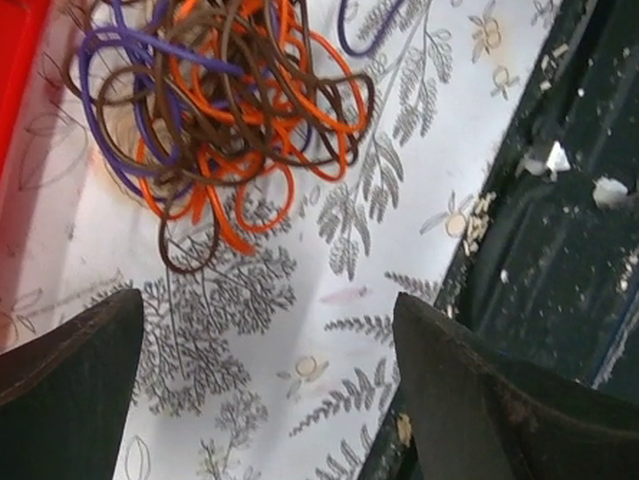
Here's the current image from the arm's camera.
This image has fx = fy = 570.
Compared with the spot at (25,451), is the spot at (526,325) farther from the camera? Reply YES or NO. YES
Along the viewing direction, how far away is the spot at (185,338)? Answer in mm. Tell me briefly. Close to 185 mm.
Report the depth value at the spot at (428,252). Answer in mm. Answer in a sentence. The depth is 204 mm.
I want to know how far the spot at (562,55) is from the camera. Answer in mm. Tell me briefly. 204 mm or so.
Please compute the straight-line distance between the spot at (526,325) and the spot at (25,451). Answer in mm. Tell me briefly. Roughly 198 mm.
please estimate depth for the spot at (23,390)
Answer in mm. Tell me briefly. About 79 mm.
What's the distance to the spot at (292,479) from the camera position? Answer in mm. Tell me briefly. Around 212 mm.
